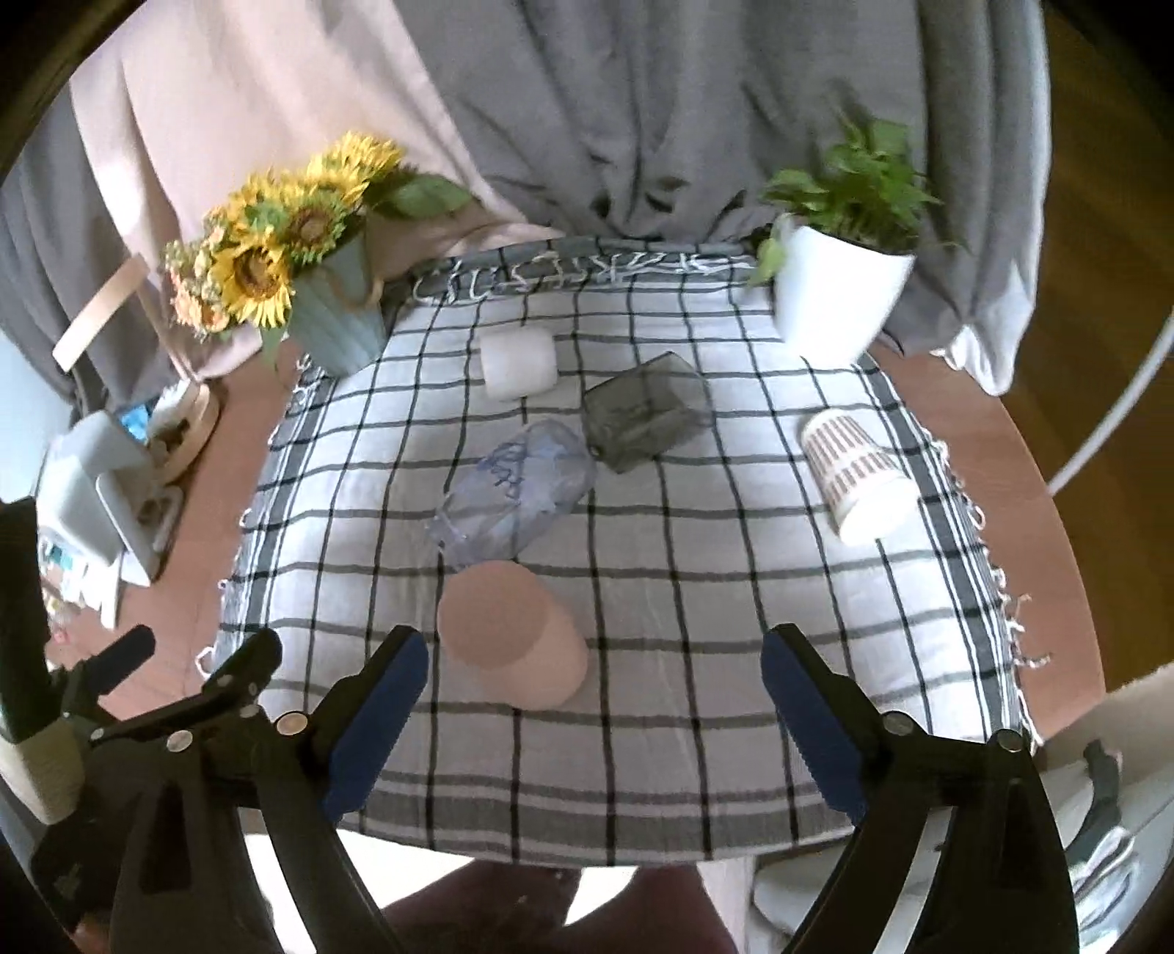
Which sits in front relative to the camera, the pink cup at (514, 646) or the checked cloth? Answer: Comparing the pink cup at (514, 646) with the checked cloth, the nearer to the camera is the pink cup.
Which sits in front relative to the camera, the white cup at (518, 364) or the patterned cup at (859, 478)? Answer: Comparing the white cup at (518, 364) with the patterned cup at (859, 478), the nearer to the camera is the patterned cup.
How much jaw opening does the white cup at (518, 364) require, in millimeters? Answer: A grasp on the white cup at (518, 364) requires a jaw opening of about 67 mm.
